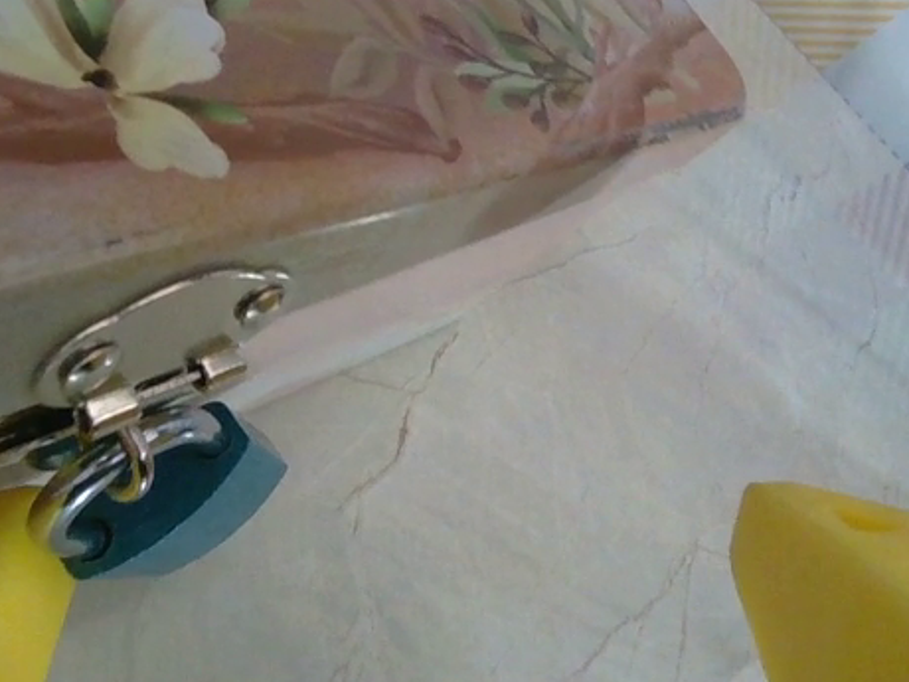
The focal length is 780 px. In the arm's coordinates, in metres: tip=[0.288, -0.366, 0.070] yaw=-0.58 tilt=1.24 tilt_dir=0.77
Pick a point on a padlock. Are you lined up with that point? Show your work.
Padlock: at (170, 489)
Where the gripper would land if lowered straight down: (231, 625)
Offset right in the image: about -0.026 m
Offset up in the image: about 0.002 m
Image right, in the arm's axes = (cos(yaw), sin(yaw)) = (cos(-0.58), sin(-0.58)) = (0.836, -0.548)
Image up, in the arm's axes = (-sin(yaw), cos(yaw)) = (0.548, 0.836)
Move = offset right * image right + offset up * image up = -0.026 * (0.836, -0.548) + 0.002 * (0.548, 0.836) = (-0.021, 0.016) m
Goal = tip + move = (0.288, -0.366) + (-0.021, 0.016) = (0.267, -0.350) m
Distance to move = sqrt((-0.021)^2 + 0.016^2) = 0.026 m
Lined up (within 0.02 m)? 0.026 >= 0.02, so no
